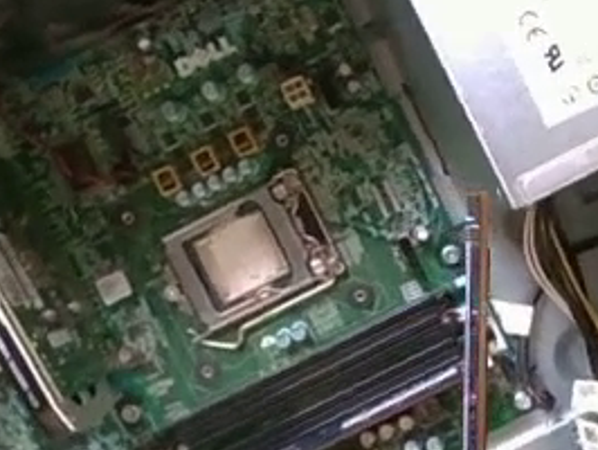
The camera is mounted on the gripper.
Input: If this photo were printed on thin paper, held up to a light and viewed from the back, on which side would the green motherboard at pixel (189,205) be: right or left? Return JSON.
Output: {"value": "right"}
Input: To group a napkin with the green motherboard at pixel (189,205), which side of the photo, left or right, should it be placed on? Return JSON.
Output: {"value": "left"}
